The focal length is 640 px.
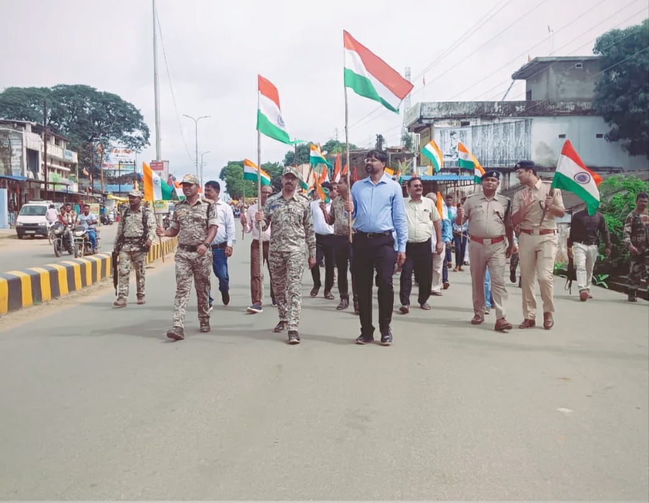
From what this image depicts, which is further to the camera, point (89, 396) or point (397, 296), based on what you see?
point (397, 296)

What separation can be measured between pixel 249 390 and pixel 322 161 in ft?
43.6

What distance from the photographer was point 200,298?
7.16 metres

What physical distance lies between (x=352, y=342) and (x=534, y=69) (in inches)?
1617

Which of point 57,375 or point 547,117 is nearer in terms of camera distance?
point 57,375

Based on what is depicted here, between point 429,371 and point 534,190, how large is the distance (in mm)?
3094

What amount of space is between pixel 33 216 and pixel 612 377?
2977cm

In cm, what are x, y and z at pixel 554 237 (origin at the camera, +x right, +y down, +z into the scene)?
(273, -16, 758)

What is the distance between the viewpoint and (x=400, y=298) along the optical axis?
29.6 ft

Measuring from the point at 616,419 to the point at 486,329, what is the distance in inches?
122

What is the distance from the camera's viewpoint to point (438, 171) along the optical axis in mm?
16734

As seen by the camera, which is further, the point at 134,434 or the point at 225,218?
the point at 225,218

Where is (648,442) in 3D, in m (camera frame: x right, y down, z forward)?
(2.06, 1.22, 4.06)

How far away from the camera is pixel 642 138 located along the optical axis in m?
37.4

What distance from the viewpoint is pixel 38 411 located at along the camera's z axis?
4.27 meters

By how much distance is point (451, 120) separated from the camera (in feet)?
134

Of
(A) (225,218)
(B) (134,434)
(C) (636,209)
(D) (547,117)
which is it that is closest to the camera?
(B) (134,434)

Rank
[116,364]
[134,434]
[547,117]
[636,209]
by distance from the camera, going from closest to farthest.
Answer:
1. [134,434]
2. [116,364]
3. [636,209]
4. [547,117]

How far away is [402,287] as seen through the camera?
8.87 metres

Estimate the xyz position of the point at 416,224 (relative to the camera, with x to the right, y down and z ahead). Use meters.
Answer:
(1.30, -0.39, 9.02)

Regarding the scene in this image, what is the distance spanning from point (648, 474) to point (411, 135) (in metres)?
61.4

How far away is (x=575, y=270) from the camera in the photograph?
10914 millimetres

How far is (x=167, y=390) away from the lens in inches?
188
